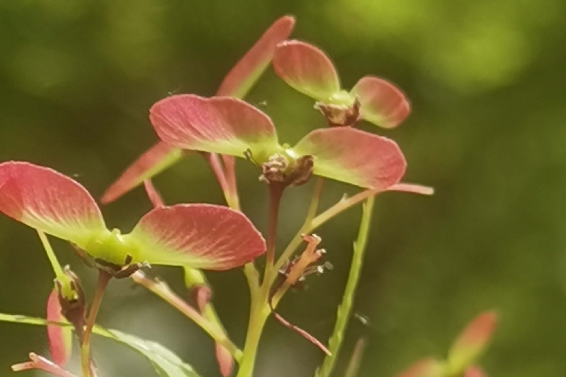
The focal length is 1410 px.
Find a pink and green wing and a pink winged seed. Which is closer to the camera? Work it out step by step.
Pink and green wing: at (195, 238), depth: about 10.1 cm
Pink winged seed: at (226, 86), depth: about 12.8 cm
Comparison: 10.1 < 12.8
Closer to the camera: pink and green wing
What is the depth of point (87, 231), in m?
0.103
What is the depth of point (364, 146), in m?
0.107
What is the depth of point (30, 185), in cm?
10.0
